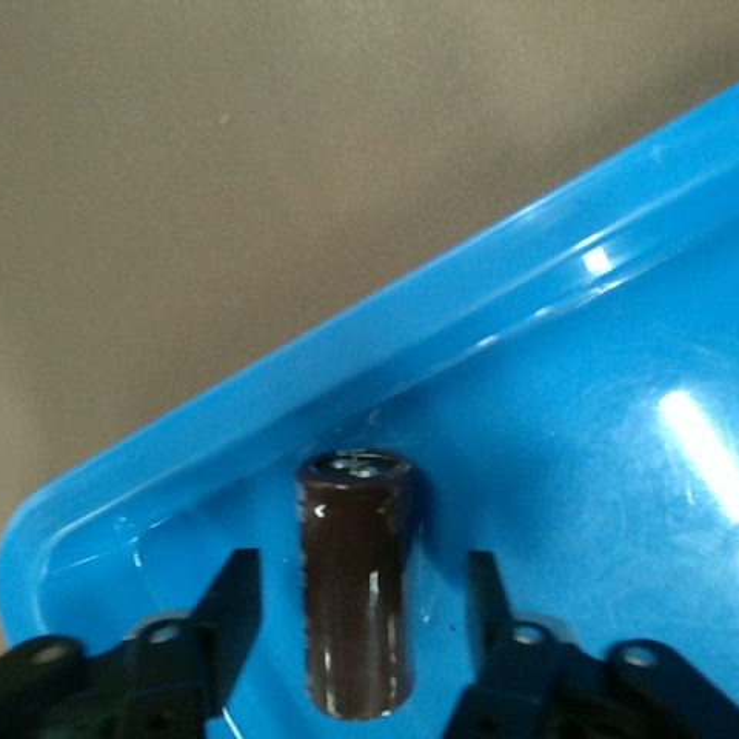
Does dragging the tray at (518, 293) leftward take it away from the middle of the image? no
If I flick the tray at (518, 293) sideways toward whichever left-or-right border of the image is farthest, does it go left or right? left
